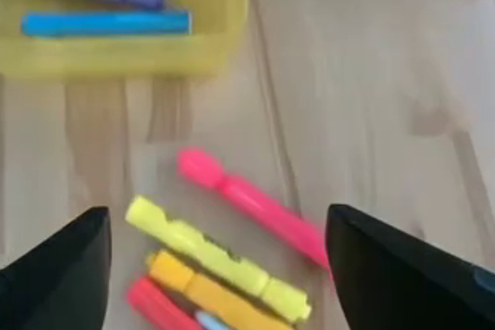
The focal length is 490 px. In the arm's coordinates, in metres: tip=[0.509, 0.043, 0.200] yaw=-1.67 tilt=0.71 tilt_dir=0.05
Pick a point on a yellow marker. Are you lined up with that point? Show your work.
Yellow marker: pixel (286, 300)
Going straight down, the gripper lands at: (242, 288)
Offset right in the image ~ 0.025 m
Offset up in the image ~ -0.007 m
Image right, in the arm's axes = (cos(yaw), sin(yaw)) = (cos(-1.67), sin(-1.67)) = (-0.099, -0.995)
Image up, in the arm's axes = (-sin(yaw), cos(yaw)) = (0.995, -0.099)
Move = offset right * image right + offset up * image up = 0.025 * (-0.099, -0.995) + (-0.007) * (0.995, -0.099) = (-0.009, -0.024) m
New position = tip + move = (0.509, 0.043) + (-0.009, -0.024) = (0.500, 0.019) m
Distance to move = sqrt((-0.009)**2 + (-0.024)**2) = 0.026 m
Lined up (within 0.02 m)? 0.026 >= 0.02, so no
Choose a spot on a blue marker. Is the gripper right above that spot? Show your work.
Blue marker: pixel (99, 23)
Going straight down, the gripper lands at: (242, 288)
Offset right in the image ~ -0.091 m
Offset up in the image ~ 0.173 m
Image right, in the arm's axes = (cos(yaw), sin(yaw)) = (cos(-1.67), sin(-1.67)) = (-0.099, -0.995)
Image up, in the arm's axes = (-sin(yaw), cos(yaw)) = (0.995, -0.099)
Move = offset right * image right + offset up * image up = -0.091 * (-0.099, -0.995) + 0.173 * (0.995, -0.099) = (0.181, 0.073) m
New position = tip + move = (0.509, 0.043) + (0.181, 0.073) = (0.690, 0.116) m
Distance to move = sqrt(0.181**2 + 0.073**2) = 0.195 m
Lined up (within 0.02 m)? 0.195 >= 0.02, so no
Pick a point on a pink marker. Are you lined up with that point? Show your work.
Pink marker: pixel (200, 167)
Going straight down, the gripper lands at: (242, 288)
Offset right in the image ~ -0.023 m
Offset up in the image ~ 0.072 m
Image right, in the arm's axes = (cos(yaw), sin(yaw)) = (cos(-1.67), sin(-1.67)) = (-0.099, -0.995)
Image up, in the arm's axes = (-sin(yaw), cos(yaw)) = (0.995, -0.099)
Move = offset right * image right + offset up * image up = -0.023 * (-0.099, -0.995) + 0.072 * (0.995, -0.099) = (0.074, 0.016) m
New position = tip + move = (0.509, 0.043) + (0.074, 0.016) = (0.583, 0.059) m
Distance to move = sqrt(0.074**2 + 0.016**2) = 0.076 m
Lined up (within 0.02 m)? 0.076 >= 0.02, so no
